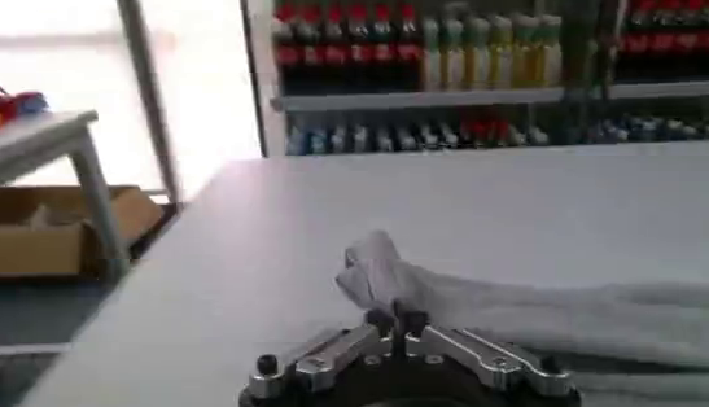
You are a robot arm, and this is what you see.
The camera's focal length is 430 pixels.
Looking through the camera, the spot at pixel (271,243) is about 0.39 m away.
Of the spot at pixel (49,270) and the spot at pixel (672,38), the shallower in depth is the spot at pixel (672,38).
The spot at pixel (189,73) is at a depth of 1.91 m.
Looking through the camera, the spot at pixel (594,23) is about 1.12 m away.
